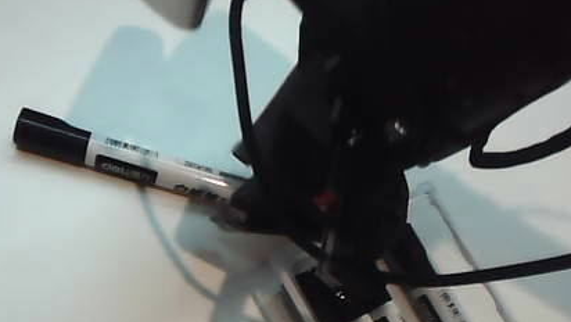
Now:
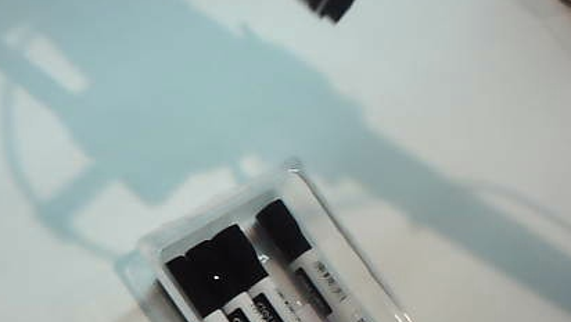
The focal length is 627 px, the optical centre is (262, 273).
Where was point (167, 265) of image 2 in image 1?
[296, 277]
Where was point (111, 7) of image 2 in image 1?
[259, 22]
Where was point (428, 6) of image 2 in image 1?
out of view
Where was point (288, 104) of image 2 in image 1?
hidden
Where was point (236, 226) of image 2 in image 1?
hidden
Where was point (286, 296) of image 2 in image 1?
out of view
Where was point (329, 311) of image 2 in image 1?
out of view
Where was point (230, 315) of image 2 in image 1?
out of view
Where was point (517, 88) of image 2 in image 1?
out of view
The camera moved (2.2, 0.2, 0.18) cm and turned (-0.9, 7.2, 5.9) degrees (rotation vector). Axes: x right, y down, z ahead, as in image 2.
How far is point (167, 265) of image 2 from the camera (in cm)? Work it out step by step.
In image 1: (296, 277)
Lens distortion: small
Corrected for the turn = (296, 277) rotated by (0.9, -7.2, -5.9) degrees = (217, 268)
Parallax in x = 217 - 167 = 50 px
Pixels from centre = 217 - 262 = -45 px
Depth = (focal length * move right - pixels from centre * move ahead) / parallax = (627 * 2.2 - (-45) * 0.18) / 50 = (1379.4 - (-8.1)) / 50 = 1387.5 / 50 = 27.8 cm
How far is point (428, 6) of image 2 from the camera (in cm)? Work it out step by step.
In image 1: out of view, so can't triangulate
Depth ~ 46.1 cm
